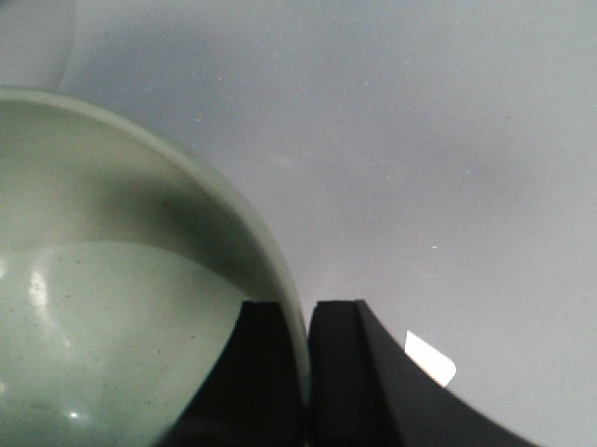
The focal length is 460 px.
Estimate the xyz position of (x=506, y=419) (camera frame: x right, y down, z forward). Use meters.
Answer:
(0.085, 0.083, 0.186)

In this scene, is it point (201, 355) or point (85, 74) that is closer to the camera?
point (201, 355)

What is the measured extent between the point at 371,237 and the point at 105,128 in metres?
0.107

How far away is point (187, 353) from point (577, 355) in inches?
5.87

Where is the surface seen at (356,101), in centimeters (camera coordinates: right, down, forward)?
(2.5, -4.5, 18.6)

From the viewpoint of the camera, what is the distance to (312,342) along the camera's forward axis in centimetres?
9.8

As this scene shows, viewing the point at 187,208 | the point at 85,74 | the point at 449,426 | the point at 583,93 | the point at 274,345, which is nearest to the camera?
the point at 449,426

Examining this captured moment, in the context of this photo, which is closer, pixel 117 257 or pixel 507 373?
pixel 117 257

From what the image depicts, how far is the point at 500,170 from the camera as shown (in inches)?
7.09

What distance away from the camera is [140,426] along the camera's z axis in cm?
15.2

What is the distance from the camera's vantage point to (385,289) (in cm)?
18.9

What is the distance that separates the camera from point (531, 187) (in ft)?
0.587

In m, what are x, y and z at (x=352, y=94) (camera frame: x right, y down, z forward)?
(0.023, -0.048, 0.186)

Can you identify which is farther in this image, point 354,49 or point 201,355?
point 354,49

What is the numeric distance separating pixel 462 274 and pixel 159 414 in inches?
4.86

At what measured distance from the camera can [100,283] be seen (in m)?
0.155

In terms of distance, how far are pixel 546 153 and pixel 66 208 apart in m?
0.174

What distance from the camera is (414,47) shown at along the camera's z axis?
0.182 meters

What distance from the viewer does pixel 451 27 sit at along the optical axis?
0.180 metres

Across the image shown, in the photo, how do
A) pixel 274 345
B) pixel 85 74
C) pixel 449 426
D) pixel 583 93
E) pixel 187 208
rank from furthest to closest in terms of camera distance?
1. pixel 85 74
2. pixel 583 93
3. pixel 187 208
4. pixel 274 345
5. pixel 449 426

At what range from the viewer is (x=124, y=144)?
14.1cm

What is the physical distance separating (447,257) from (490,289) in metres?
0.021

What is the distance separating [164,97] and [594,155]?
17.2 centimetres
